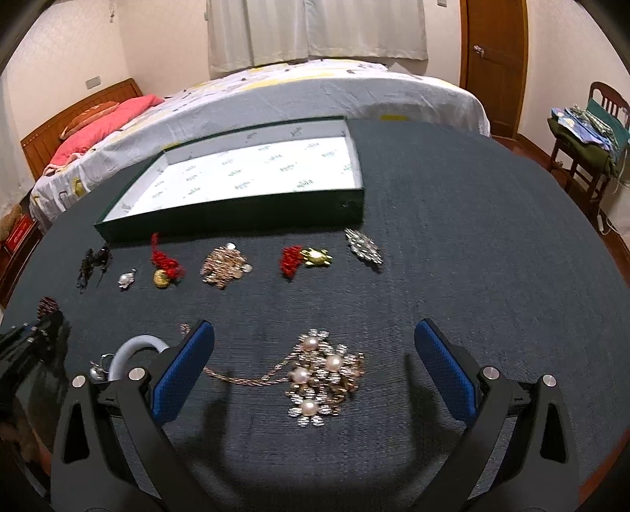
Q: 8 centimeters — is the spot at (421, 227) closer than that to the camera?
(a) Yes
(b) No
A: (b)
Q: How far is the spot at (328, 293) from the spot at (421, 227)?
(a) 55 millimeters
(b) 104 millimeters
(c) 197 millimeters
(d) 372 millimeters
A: (b)
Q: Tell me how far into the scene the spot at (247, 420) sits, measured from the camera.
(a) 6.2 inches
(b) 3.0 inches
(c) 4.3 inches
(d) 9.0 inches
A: (c)
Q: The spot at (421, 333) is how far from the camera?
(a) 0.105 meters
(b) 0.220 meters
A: (a)
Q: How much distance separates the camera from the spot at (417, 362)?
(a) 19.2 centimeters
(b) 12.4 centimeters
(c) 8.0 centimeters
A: (b)
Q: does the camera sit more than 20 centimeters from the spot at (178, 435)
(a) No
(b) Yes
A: (a)
